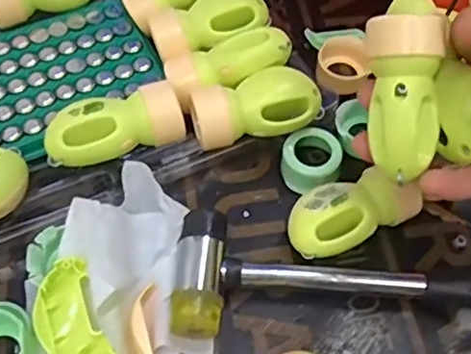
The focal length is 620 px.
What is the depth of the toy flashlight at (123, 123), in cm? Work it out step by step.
Edge pixels: (44, 145), (180, 107)
Physical span ≈ 7.3 cm
Apparent span = √((180 − 44)² + (145 − 107)²) = 141 px
Distance = focal length × physical span ÷ apparent span = 620 × 7.3 ÷ 141 = 32.1 cm
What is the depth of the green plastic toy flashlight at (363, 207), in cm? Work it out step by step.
Edge pixels: (290, 243), (415, 181)
Physical span ≈ 7.3 cm
Apparent span = √((415 − 290)² + (243 − 181)²) = 140 px
Distance = focal length × physical span ÷ apparent span = 620 × 7.3 ÷ 140 = 32.3 cm
